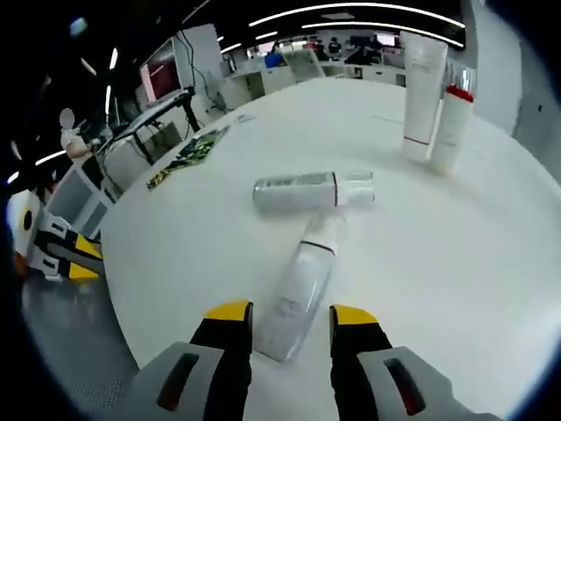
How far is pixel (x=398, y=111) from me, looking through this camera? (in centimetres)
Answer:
Close to 36.2 cm.
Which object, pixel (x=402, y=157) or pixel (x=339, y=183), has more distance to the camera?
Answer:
Pixel (x=402, y=157) lies farther out.
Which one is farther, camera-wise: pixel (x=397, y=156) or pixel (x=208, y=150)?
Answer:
I think pixel (x=208, y=150).
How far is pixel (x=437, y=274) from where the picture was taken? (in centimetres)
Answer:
It's about 12.1 cm away.
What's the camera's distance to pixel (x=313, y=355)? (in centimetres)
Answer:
10.4 cm from the camera.
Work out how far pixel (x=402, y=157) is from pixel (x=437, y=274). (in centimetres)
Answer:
roughly 18.2 cm
